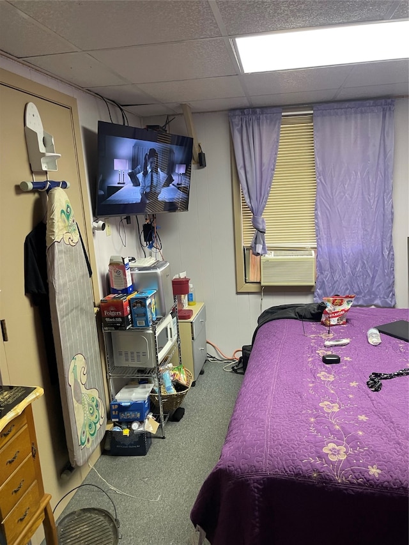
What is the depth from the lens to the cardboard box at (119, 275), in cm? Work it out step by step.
Edges: (117, 256), (122, 294)
Physical size across the line of sight ≈ 26.8 cm
Size in the image = √((122 - 117)² + (294 - 256)²) = 38 px
Focal length ≈ 390 px
Distance = focal length × physical size / size in the image = 390 × 26.8 / 38 = 275.1 cm
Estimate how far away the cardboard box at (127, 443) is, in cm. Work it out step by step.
Edges: (104, 443), (151, 443)
Physical size across the line of sight ≈ 30.7 cm
Size in the image = 151 - 104 = 47 px
Distance = focal length × physical size / size in the image = 390 × 30.7 / 47 = 254.7 cm
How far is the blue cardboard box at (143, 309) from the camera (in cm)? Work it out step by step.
Edges: (143, 290), (143, 328)
Physical size across the line of sight ≈ 25.1 cm
Size in the image = 328 - 290 = 38 px
Distance = focal length × physical size / size in the image = 390 × 25.1 / 38 = 257.6 cm
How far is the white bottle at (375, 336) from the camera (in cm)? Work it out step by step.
Edges: (374, 328), (374, 346)
Physical size across the line of sight ≈ 11.2 cm
Size in the image = 346 - 328 = 18 px
Distance = focal length × physical size / size in the image = 390 × 11.2 / 18 = 242.7 cm
